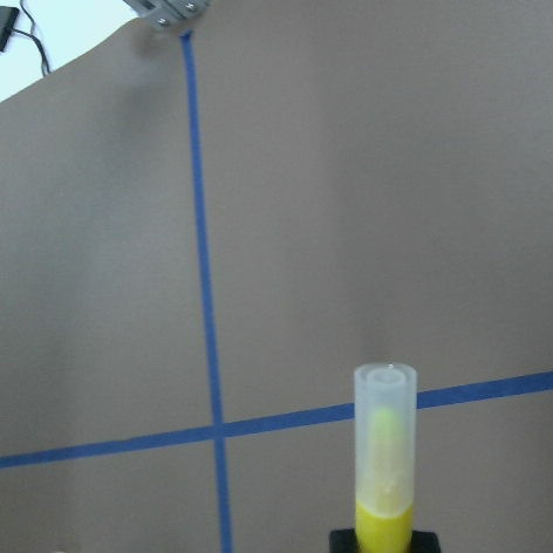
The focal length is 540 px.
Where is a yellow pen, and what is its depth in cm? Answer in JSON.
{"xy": [386, 386], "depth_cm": 18.8}
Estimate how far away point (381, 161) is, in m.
0.387
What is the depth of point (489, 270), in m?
0.334
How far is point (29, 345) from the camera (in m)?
0.519
